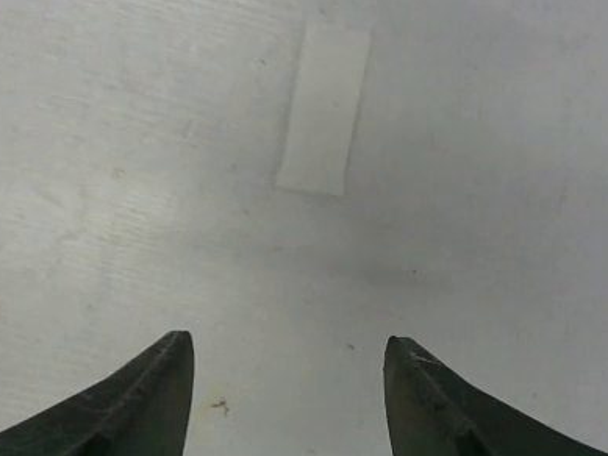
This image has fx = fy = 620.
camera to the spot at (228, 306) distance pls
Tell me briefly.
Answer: Depth: 0.247 metres.
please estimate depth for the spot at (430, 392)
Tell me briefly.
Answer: About 0.101 metres.
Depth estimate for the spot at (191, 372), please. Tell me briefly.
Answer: Looks like 0.148 metres.
